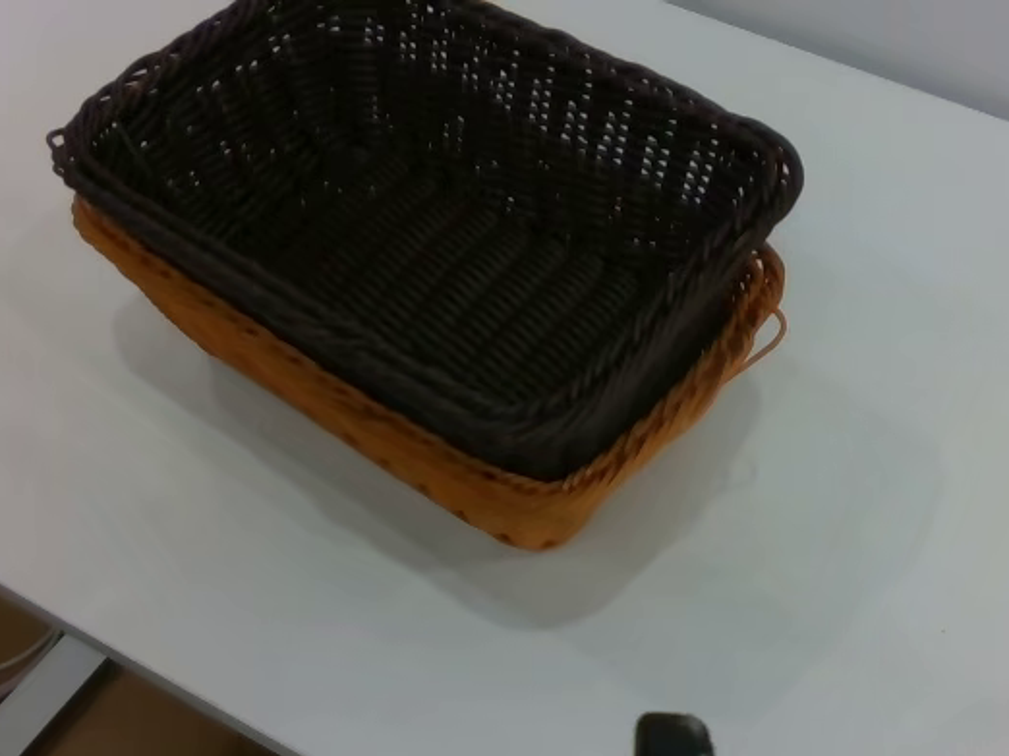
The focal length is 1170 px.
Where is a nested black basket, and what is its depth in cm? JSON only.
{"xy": [426, 213], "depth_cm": 66.3}
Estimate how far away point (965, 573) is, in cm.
55.6
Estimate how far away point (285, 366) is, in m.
0.53
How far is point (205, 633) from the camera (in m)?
0.53
